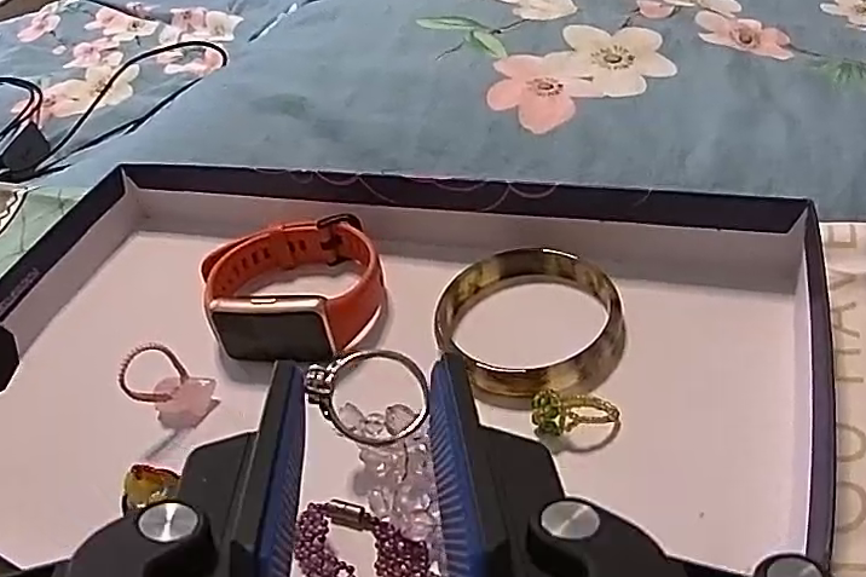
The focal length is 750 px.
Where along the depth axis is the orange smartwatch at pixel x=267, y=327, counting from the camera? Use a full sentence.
In camera coordinates, the orange smartwatch at pixel x=267, y=327 has a depth of 248 millimeters.

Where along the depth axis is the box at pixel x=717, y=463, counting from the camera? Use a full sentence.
In camera coordinates, the box at pixel x=717, y=463 has a depth of 182 millimeters.

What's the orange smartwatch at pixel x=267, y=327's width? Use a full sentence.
The orange smartwatch at pixel x=267, y=327 measures 62 millimeters across.

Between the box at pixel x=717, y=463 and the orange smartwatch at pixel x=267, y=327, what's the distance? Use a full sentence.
In the real scene, the box at pixel x=717, y=463 and the orange smartwatch at pixel x=267, y=327 are separated by 150 millimeters, point to point.

